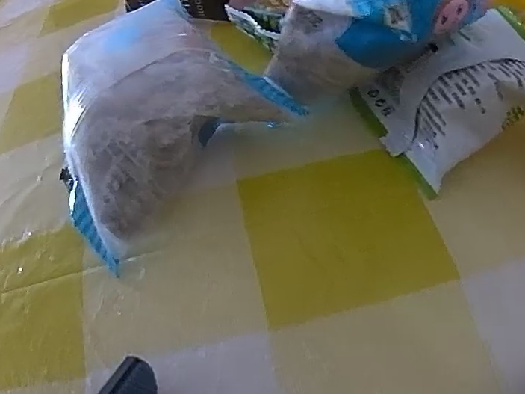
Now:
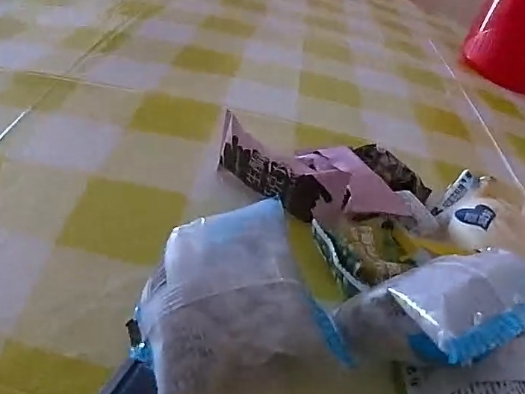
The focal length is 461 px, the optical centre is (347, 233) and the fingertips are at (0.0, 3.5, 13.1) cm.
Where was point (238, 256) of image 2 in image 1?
[133, 51]
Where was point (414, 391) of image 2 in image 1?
[390, 120]
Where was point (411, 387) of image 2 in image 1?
[385, 117]
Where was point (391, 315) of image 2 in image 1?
[311, 31]
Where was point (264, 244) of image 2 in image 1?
[162, 33]
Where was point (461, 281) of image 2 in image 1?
out of view
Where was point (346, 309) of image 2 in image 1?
[275, 58]
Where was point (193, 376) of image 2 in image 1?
[116, 180]
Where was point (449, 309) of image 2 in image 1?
out of view
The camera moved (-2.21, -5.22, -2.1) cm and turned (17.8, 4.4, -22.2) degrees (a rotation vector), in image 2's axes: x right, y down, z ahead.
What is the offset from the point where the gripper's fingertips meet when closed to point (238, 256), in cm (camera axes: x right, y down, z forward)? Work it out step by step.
In image 1: (133, 51)
Lens distortion: too large to triangulate
Depth ≈ 16.1 cm
Right of the camera = (x - centre x) × depth / focal length = (238 - 347) × 16.1 / 461 = -3.8 cm
Down from the camera = (y - centre y) × depth / focal length = (256 - 233) × 16.1 / 461 = 0.8 cm
From the fingertips = (right, down, depth) - fingertips = (-3.8, 0.8, 16.1) - (0.0, 3.5, 13.1) = (-3.8, -2.7, 3.0) cm
Between the fingers? no
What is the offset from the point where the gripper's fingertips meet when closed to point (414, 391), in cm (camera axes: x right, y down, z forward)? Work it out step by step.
In image 1: (390, 120)
Lens distortion: too large to triangulate
Depth ≈ 18.4 cm
Right of the camera ≈ 2.8 cm
Down from the camera ≈ 6.6 cm
From the fingertips = (right, down, depth) - fingertips = (2.8, 6.6, 18.4) - (0.0, 3.5, 13.1) = (2.8, 3.1, 5.3) cm
Between the fingers? no
